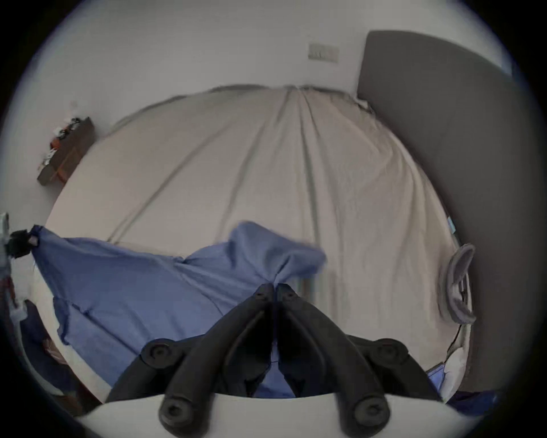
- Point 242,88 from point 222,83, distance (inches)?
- Roughly 5.4 inches
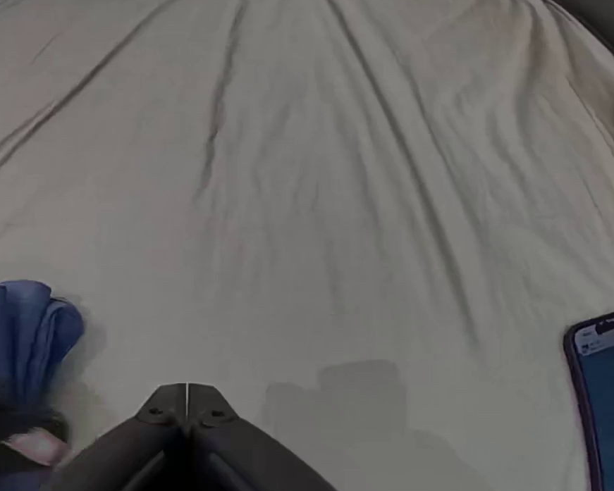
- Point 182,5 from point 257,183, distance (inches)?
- Roughly 18.0 inches
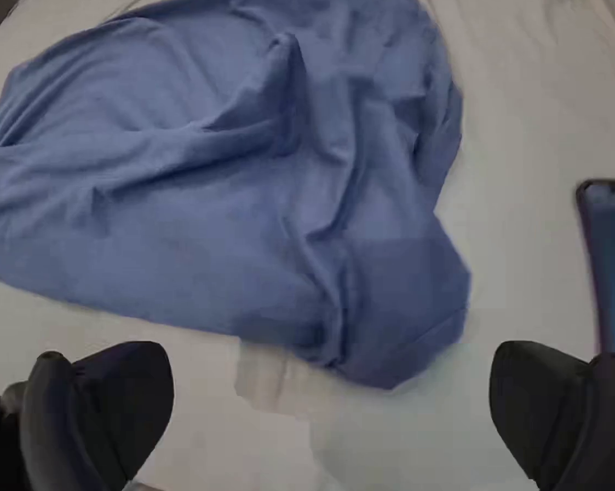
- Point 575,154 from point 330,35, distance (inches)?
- Roughly 9.5 inches
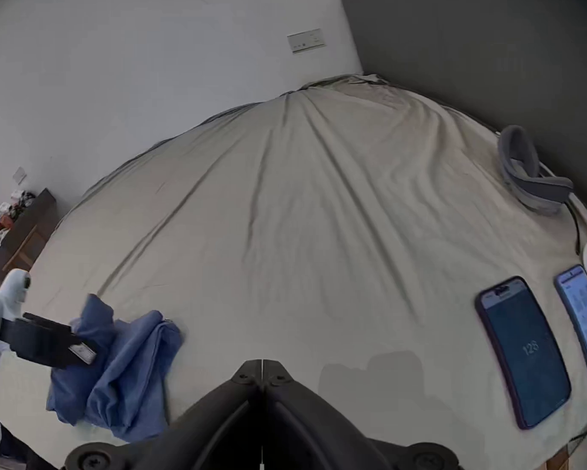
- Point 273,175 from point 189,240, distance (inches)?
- Roughly 8.8 inches
